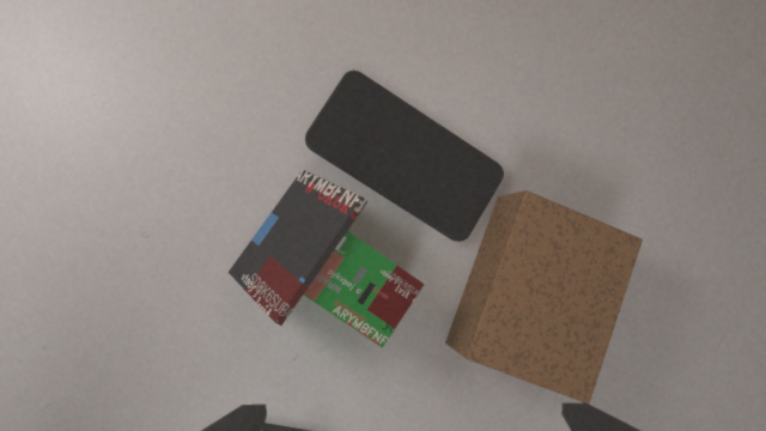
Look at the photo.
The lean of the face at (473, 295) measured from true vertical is 0 deg.
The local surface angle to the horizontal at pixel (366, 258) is 0 deg.
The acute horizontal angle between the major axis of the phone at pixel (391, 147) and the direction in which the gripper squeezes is 32 deg.
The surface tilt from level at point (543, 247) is 0 deg.
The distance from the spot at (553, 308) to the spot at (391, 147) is 16 cm.
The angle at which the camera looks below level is 81 deg.
